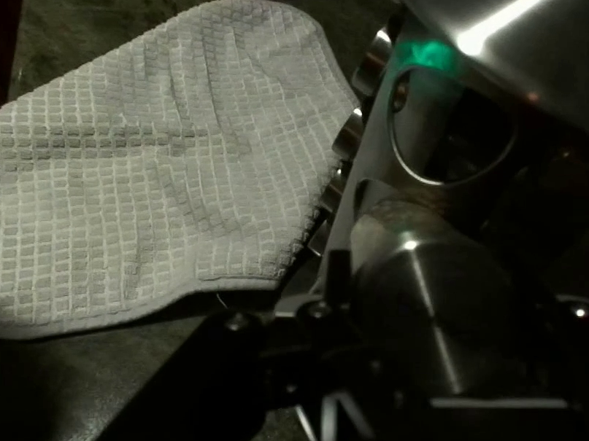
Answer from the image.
Prompt: Which is closer: point (376, 79), point (282, 33)?
Response: point (376, 79)

Prompt: Which is closer: point (24, 324), point (439, 412)?
Response: point (439, 412)

Prompt: Which is closer: point (464, 353), point (70, 98)?
Response: point (464, 353)

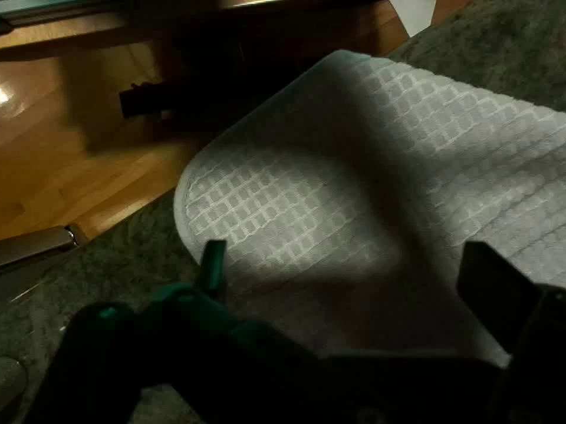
Prompt: Which is closer: point (47, 221), point (414, 78)?
Response: point (414, 78)

Prompt: Which is closer: point (35, 195), point (28, 365)?
Response: point (28, 365)

